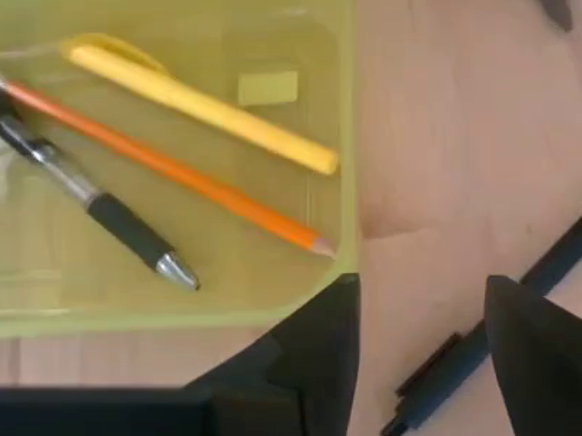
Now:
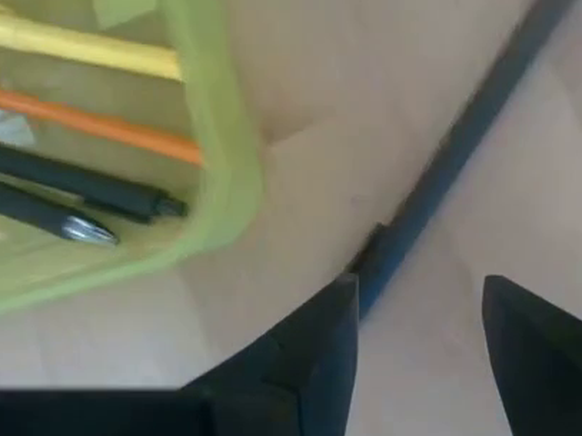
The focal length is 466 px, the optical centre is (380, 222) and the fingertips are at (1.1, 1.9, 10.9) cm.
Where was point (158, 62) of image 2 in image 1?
[299, 150]
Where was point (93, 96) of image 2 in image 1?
[217, 158]
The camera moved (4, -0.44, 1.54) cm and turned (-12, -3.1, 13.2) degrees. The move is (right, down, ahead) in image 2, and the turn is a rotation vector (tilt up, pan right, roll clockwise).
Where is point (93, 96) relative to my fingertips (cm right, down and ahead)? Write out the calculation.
In image 1: (217, 158)
Lens distortion: small
Corrected for the turn = (217, 158) rotated by (12, 3.1, -13.2) degrees = (216, 95)
Shift in x = 216 - 93 = 123 px
Pixels from centre = 216 - 380 = -164 px
Depth = (focal length × move right - pixels from centre × move ahead) / shift = (466 × 4 - (-164) × 1.54) / 123 = (1864 - (-252.56)) / 123 = 2116.56 / 123 = 17.2 cm
Right of the camera = (x - centre x) × depth / focal length = (93 - 380) × 17.2 / 466 = -10.6 cm
Down from the camera = (y - centre y) × depth / focal length = (96 - 222) × 17.2 / 466 = -4.7 cm
Offset = (right, down, depth) - fingertips = (-10.6, -4.7, 17.2) - (1.1, 1.9, 10.9) = (-11.7, -6.6, 6.3) cm
Between the fingers? no
